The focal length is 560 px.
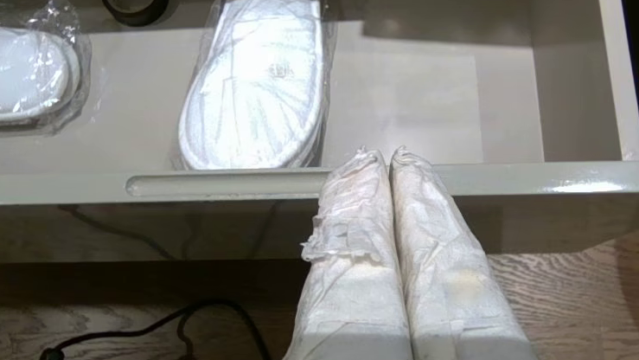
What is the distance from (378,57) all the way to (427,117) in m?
0.079

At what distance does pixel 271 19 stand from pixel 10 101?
25.4 centimetres

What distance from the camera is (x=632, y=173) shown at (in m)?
0.299

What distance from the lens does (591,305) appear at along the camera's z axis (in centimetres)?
82.6

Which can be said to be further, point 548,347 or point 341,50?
point 548,347

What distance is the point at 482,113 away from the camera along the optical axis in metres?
0.519

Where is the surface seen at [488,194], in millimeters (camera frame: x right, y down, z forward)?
(92, 8, 300)

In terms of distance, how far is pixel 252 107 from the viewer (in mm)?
445

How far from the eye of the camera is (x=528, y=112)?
0.515 meters

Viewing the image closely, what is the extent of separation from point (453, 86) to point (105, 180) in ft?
1.121

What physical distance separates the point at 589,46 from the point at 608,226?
129mm

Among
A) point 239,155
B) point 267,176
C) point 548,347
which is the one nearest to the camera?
point 267,176

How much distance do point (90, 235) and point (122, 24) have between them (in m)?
0.274

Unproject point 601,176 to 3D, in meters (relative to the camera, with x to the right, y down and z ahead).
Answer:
(0.155, -0.002, 0.299)

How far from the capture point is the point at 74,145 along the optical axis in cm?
54.2

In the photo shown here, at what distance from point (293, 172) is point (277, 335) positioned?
0.606 metres

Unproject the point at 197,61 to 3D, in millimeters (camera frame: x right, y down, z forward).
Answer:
(-114, -112, 534)

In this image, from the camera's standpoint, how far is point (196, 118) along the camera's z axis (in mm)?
451

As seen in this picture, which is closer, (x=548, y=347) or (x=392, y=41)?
(x=392, y=41)

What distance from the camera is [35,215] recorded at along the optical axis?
1.101ft

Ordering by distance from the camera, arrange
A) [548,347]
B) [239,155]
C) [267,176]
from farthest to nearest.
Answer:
[548,347] > [239,155] > [267,176]

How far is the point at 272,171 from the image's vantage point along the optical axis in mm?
307

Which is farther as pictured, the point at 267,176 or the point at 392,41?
the point at 392,41
